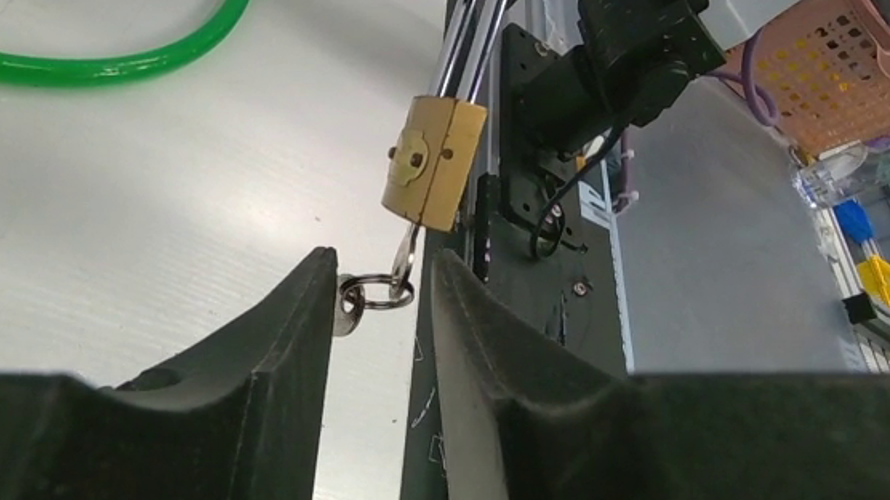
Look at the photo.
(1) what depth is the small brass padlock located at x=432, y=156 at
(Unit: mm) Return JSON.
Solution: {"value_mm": 122}
